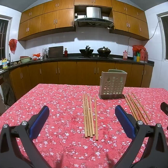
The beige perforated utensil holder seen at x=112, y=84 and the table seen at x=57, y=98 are 0.301 m apart.
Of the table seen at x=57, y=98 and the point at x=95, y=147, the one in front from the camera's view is the point at x=95, y=147.
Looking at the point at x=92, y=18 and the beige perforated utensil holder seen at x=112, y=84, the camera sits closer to the beige perforated utensil holder seen at x=112, y=84.
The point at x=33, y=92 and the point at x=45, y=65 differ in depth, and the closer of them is the point at x=33, y=92.
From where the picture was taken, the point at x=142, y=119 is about 0.241 m away.
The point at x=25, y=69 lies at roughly 1.411 m from the camera.
